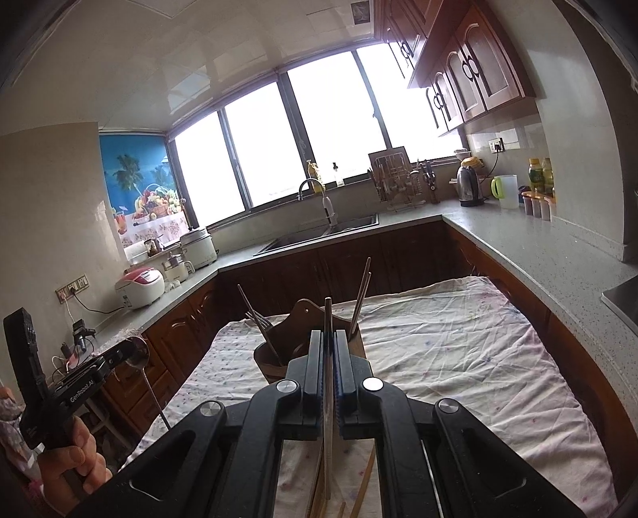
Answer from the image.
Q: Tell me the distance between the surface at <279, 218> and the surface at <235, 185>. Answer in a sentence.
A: The distance separating the surface at <279, 218> and the surface at <235, 185> is roughly 61 cm.
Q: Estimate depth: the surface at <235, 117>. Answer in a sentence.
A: The depth at the surface at <235, 117> is 197 cm.
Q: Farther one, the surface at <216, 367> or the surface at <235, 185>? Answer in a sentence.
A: Of the surface at <216, 367> and the surface at <235, 185>, the one sitting further away is the surface at <235, 185>.
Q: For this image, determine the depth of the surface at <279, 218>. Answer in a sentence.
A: From the viewpoint of this photo, the surface at <279, 218> is 199 cm away.
